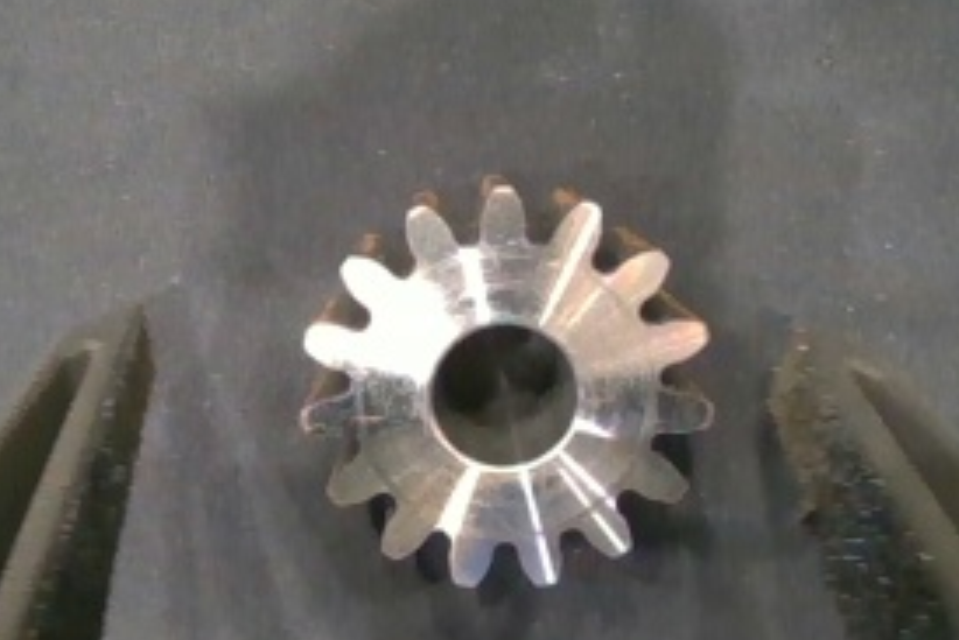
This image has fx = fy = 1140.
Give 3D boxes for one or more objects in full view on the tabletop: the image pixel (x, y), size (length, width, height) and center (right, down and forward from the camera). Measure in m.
- silver metal gear: [512, 389], [0.040, 0.040, 0.027], [0.002, 0.006, 0.129] m

